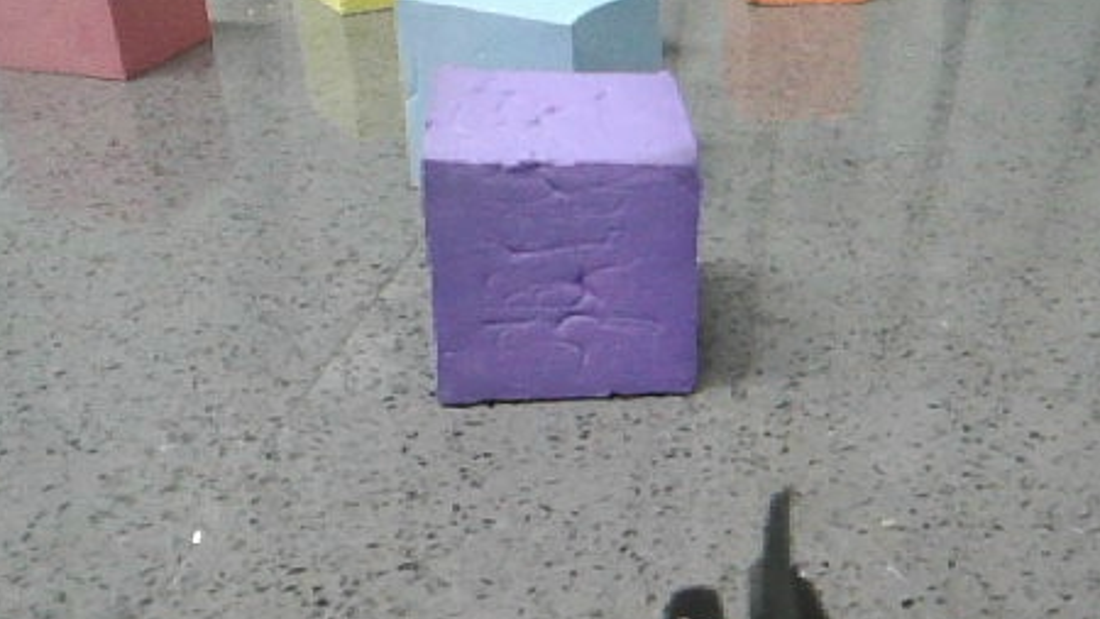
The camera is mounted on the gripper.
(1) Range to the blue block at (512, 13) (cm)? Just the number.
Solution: 33.8
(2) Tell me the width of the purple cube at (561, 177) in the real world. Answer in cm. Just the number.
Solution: 5.7
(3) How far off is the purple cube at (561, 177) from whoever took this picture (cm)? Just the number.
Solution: 25.0
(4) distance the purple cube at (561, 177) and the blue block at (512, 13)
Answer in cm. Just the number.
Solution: 10.8
